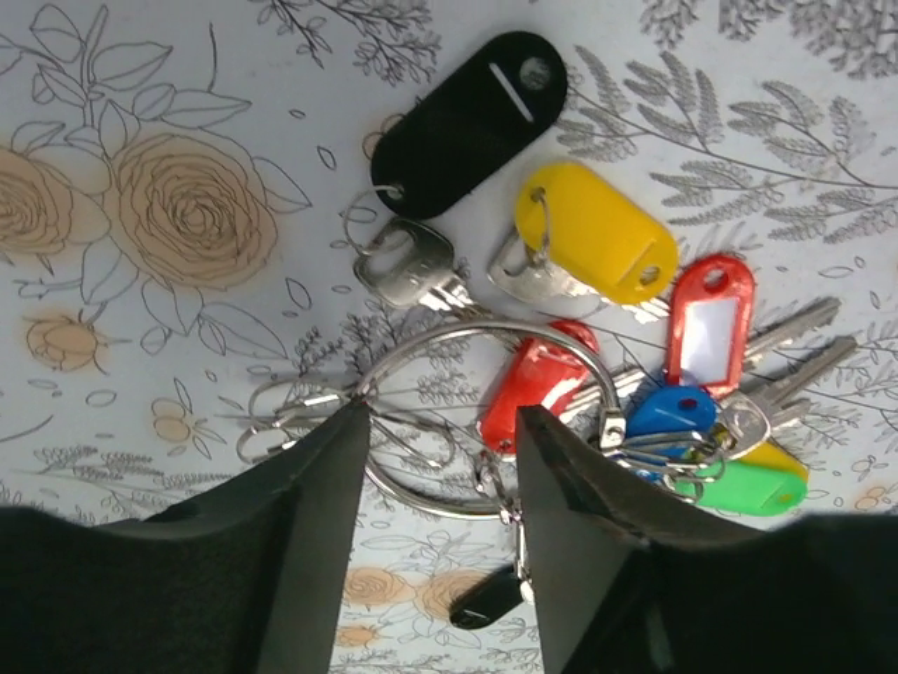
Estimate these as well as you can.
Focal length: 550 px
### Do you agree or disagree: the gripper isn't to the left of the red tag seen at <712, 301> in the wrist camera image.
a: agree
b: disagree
b

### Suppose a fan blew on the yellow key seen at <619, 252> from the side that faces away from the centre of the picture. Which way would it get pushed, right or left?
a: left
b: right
a

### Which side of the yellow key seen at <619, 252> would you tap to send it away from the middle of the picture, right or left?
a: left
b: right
a

